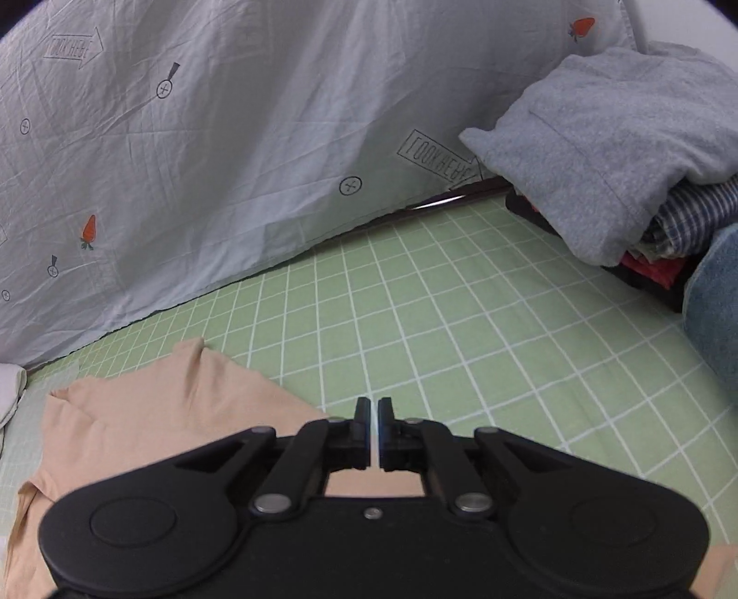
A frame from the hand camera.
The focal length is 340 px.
Measured from the camera, the farther of the spot at pixel (275, 399) and the spot at pixel (582, 114) is the spot at pixel (275, 399).
Measured from the camera, the farther of the spot at pixel (460, 372) and the spot at pixel (262, 89) is the spot at pixel (262, 89).
Measured from the camera, the farther of the spot at pixel (376, 333) and the spot at pixel (298, 216) is the spot at pixel (298, 216).
